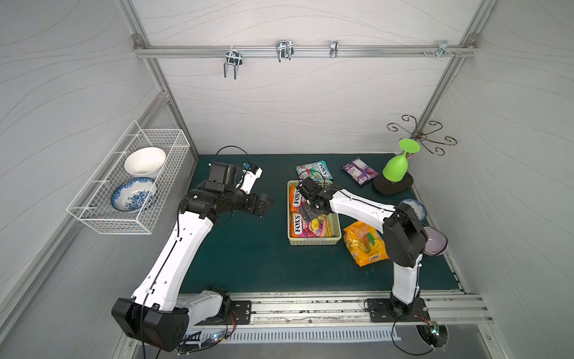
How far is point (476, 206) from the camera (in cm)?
80.1
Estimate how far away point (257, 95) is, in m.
0.995
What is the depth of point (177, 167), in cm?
74.2
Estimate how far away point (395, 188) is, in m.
1.089
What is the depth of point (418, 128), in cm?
112.1
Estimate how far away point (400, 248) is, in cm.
49.3
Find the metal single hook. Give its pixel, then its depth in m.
(333, 52), 0.803 m
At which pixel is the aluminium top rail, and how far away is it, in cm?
(285, 51), 79.0 cm
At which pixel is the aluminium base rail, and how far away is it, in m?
(280, 308), 0.766 m
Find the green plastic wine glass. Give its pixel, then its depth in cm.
(395, 169), 87.3 cm
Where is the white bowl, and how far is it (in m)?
(145, 161), 0.780 m
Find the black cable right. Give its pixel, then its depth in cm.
(392, 327), 66.1 cm
